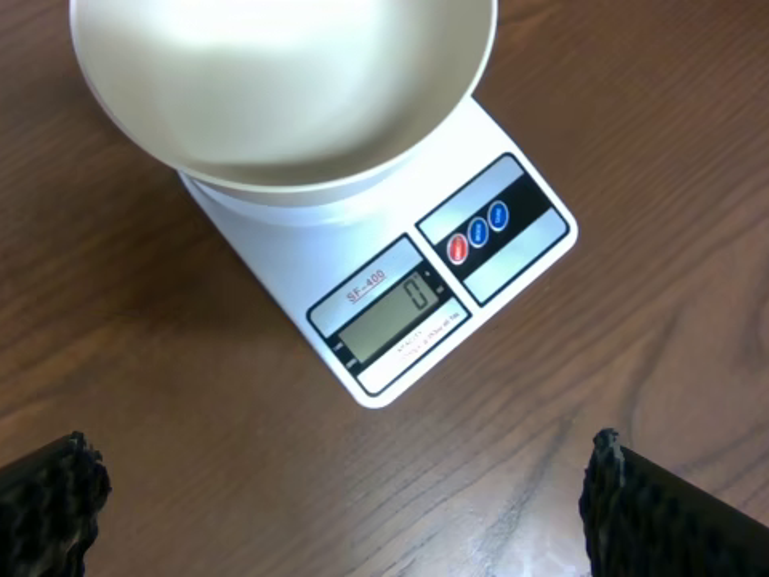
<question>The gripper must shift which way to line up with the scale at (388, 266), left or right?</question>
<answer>right</answer>
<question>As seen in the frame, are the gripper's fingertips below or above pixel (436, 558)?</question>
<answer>above</answer>
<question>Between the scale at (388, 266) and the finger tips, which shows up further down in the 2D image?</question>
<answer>the finger tips</answer>
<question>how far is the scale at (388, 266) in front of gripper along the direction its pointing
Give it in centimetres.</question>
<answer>17 cm</answer>
